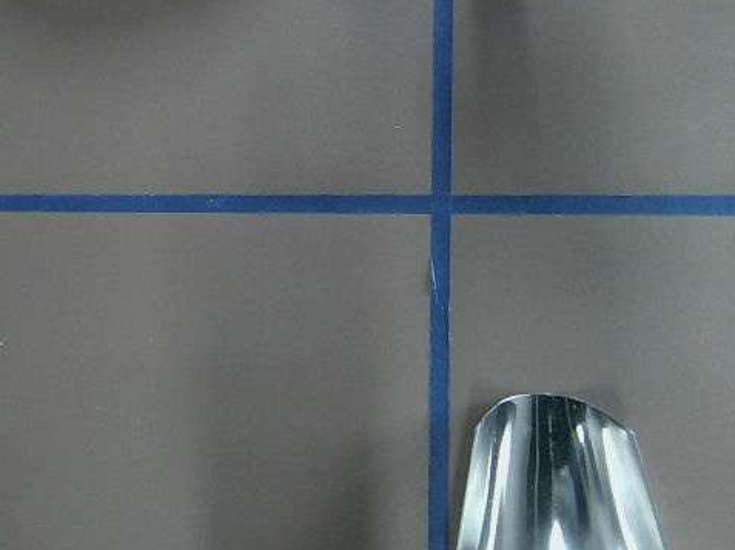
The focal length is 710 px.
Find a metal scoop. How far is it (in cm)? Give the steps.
Pixel: (558, 521)
Edge pixels: (466, 498), (649, 498)
Apparent size = 649 − 466 = 183 px
True size ≈ 8.1 cm
Depth = focal length × true size / apparent size = 710 × 8.1 / 183 = 31.4 cm
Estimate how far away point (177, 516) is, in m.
0.373
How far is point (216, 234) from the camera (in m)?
0.387
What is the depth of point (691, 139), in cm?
35.2
